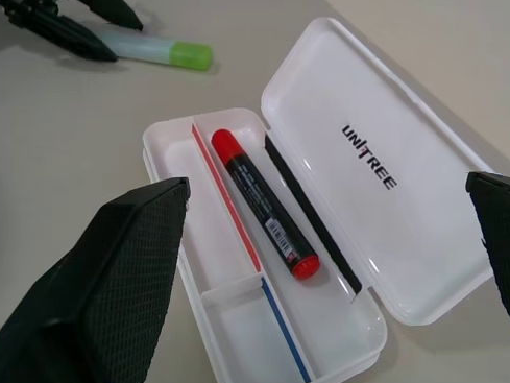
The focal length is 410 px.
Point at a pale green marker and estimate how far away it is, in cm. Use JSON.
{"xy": [194, 56], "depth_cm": 37.1}
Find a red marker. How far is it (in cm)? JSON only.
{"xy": [294, 249], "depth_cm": 23.8}
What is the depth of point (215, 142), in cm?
29.8
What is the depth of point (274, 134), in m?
0.303
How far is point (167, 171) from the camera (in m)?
0.282
